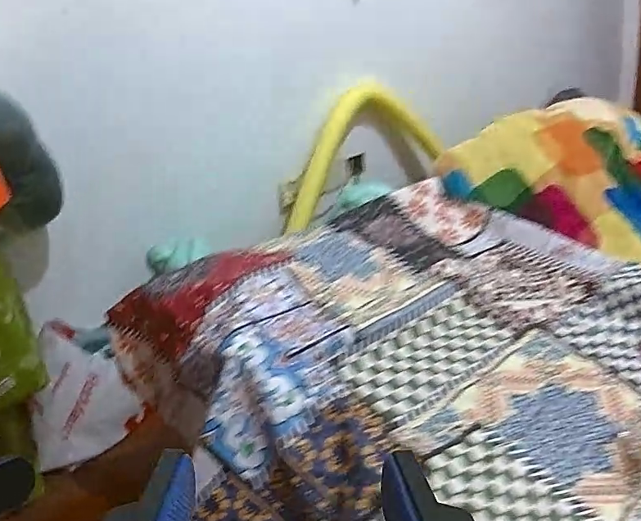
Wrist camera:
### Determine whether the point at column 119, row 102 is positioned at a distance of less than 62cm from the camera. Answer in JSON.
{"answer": false}

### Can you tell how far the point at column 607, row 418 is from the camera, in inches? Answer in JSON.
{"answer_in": 17.6}

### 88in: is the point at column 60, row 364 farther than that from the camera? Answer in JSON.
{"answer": false}

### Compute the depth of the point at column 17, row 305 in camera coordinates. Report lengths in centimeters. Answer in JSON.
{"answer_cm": 75.2}

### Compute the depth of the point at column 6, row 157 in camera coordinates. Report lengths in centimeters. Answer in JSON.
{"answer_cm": 76.2}

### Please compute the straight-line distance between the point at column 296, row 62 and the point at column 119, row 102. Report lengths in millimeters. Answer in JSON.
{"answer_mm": 494}

